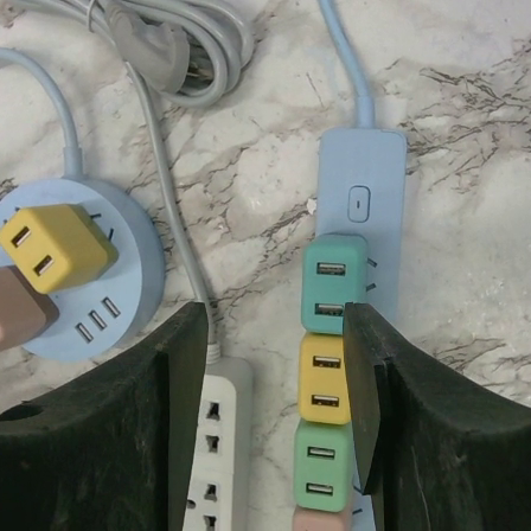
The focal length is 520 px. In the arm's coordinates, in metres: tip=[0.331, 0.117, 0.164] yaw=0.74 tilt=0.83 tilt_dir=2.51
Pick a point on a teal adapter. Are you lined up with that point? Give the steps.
Teal adapter: at (336, 251)
Where the gripper would land if lowered straight down: (320, 280)
Error right in the picture ≈ 0.007 m
Error up in the picture ≈ 0.012 m
Picture right, in the arm's axes = (cos(yaw), sin(yaw)) = (cos(0.74), sin(0.74)) = (0.738, 0.674)
Picture up, in the arm's axes = (-sin(yaw), cos(yaw)) = (-0.674, 0.738)
Move = error right * picture right + error up * picture up = 0.007 * (0.738, 0.674) + 0.012 * (-0.674, 0.738) = (-0.003, 0.014) m
Target = tip + move = (0.331, 0.117) + (-0.003, 0.014) = (0.328, 0.131) m
Length of the move = sqrt((-0.003)^2 + 0.014^2) = 0.014 m
Lined up (within 0.02 m)? 0.014 < 0.02, so yes
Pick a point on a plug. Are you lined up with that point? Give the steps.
Plug: at (61, 251)
Where the gripper would land if lowered straight down: (320, 280)
Error right in the picture ≈ -0.124 m
Error up in the picture ≈ 0.012 m
Picture right, in the arm's axes = (cos(yaw), sin(yaw)) = (cos(0.74), sin(0.74)) = (0.738, 0.674)
Picture up, in the arm's axes = (-sin(yaw), cos(yaw)) = (-0.674, 0.738)
Move = error right * picture right + error up * picture up = -0.124 * (0.738, 0.674) + 0.012 * (-0.674, 0.738) = (-0.100, -0.075) m
Target = tip + move = (0.331, 0.117) + (-0.100, -0.075) = (0.231, 0.042) m
Length of the move = sqrt((-0.100)^2 + (-0.075)^2) = 0.125 m
Lined up (within 0.02 m)? 0.125 >= 0.02, so no
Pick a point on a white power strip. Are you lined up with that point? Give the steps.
White power strip: at (221, 466)
Where the gripper would land if lowered straight down: (320, 280)
Error right in the picture ≈ -0.065 m
Error up in the picture ≈ -0.113 m
Picture right, in the arm's axes = (cos(yaw), sin(yaw)) = (cos(0.74), sin(0.74)) = (0.738, 0.674)
Picture up, in the arm's axes = (-sin(yaw), cos(yaw)) = (-0.674, 0.738)
Move = error right * picture right + error up * picture up = -0.065 * (0.738, 0.674) + (-0.113) * (-0.674, 0.738) = (0.028, -0.127) m
Target = tip + move = (0.331, 0.117) + (0.028, -0.127) = (0.359, -0.010) m
Length of the move = sqrt(0.028^2 + (-0.127)^2) = 0.130 m
Lined up (within 0.02 m)? 0.130 >= 0.02, so no
